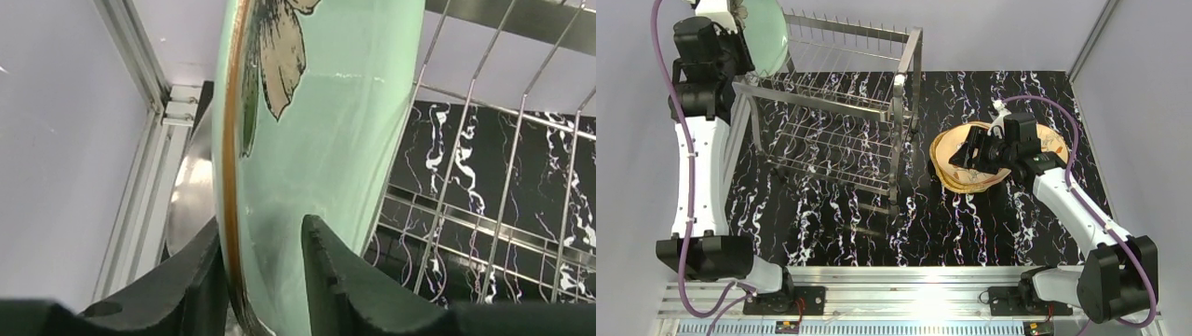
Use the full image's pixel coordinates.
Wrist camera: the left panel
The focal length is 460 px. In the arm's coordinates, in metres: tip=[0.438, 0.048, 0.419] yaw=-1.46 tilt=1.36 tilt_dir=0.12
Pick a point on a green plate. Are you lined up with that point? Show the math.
Green plate: at (333, 59)
Spot straight below the gripper: (270, 226)
Offset right in the picture ≈ 0.023 m
Offset up in the picture ≈ 0.058 m
Picture right, in the arm's axes = (cos(yaw), sin(yaw)) = (cos(-1.46), sin(-1.46)) = (0.111, -0.994)
Picture up, in the arm's axes = (-sin(yaw), cos(yaw)) = (0.994, 0.111)
Move = offset right × picture right + offset up × picture up = 0.023 × (0.111, -0.994) + 0.058 × (0.994, 0.111) = (0.060, -0.016) m
Target = tip + move = (0.438, 0.048) + (0.060, -0.016) = (0.498, 0.032) m
Length of the move = √(0.060² + (-0.016)²) = 0.062 m
Lined up (within 0.02 m)? 0.062 ≥ 0.02, so no
